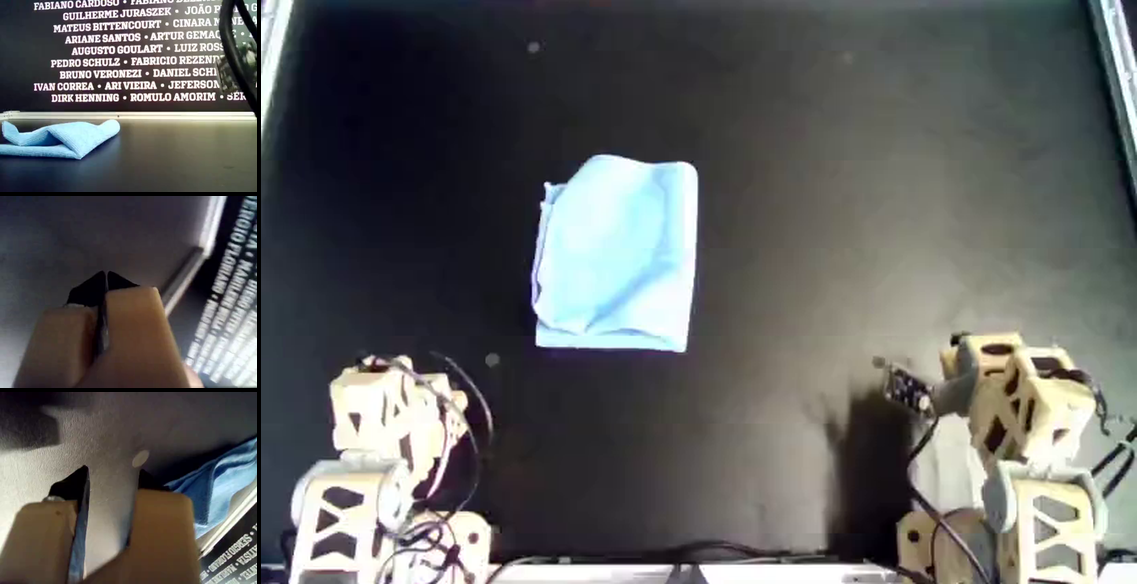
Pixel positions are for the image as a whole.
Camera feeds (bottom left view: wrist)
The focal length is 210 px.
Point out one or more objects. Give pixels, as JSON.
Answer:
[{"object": "cloth", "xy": [225, 484]}]

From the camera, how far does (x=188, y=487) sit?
165 mm
